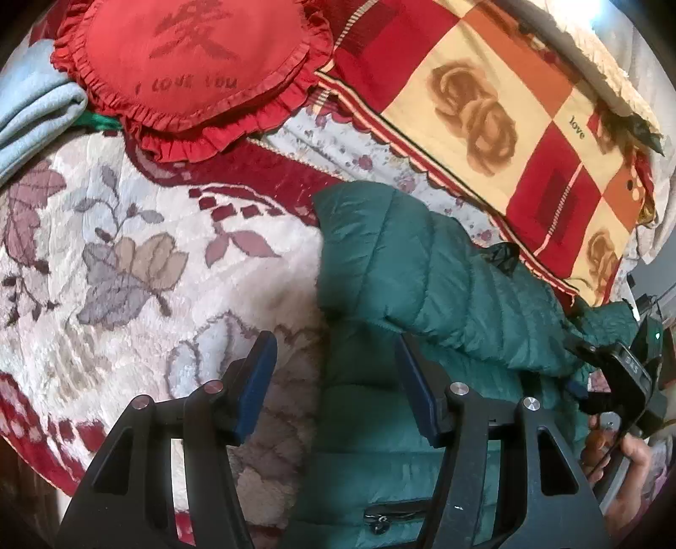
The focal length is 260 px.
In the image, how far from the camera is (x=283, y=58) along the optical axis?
0.272m

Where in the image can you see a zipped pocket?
[392, 515]

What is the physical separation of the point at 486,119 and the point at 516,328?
0.352 meters

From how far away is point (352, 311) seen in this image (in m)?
0.193

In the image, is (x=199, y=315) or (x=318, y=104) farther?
(x=318, y=104)

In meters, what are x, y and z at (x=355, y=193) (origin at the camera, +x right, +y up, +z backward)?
(0.021, 0.087, -0.262)

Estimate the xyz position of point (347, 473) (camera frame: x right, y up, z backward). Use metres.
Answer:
(0.008, -0.121, -0.128)

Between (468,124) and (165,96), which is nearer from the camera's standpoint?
(165,96)

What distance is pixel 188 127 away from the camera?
0.255 m

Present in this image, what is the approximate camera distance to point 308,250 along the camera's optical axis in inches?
10.48

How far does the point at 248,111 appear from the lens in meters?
0.308

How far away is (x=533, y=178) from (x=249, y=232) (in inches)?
19.84

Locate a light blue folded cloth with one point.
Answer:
(30, 113)

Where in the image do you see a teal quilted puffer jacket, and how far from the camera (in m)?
(427,275), 0.219 m

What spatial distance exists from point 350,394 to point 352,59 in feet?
1.416

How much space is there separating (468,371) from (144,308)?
0.932 ft

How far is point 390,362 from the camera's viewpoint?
0.179 m

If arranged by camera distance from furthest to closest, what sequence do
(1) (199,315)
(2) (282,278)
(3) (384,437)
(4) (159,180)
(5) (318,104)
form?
(5) (318,104) > (4) (159,180) > (2) (282,278) > (1) (199,315) > (3) (384,437)

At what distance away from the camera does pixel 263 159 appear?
340 millimetres

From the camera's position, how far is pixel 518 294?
0.264 m

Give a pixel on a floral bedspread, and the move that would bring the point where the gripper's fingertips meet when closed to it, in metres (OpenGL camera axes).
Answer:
(126, 262), offset (-0.207, 0.049, -0.068)

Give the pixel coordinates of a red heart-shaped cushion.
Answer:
[190, 63]
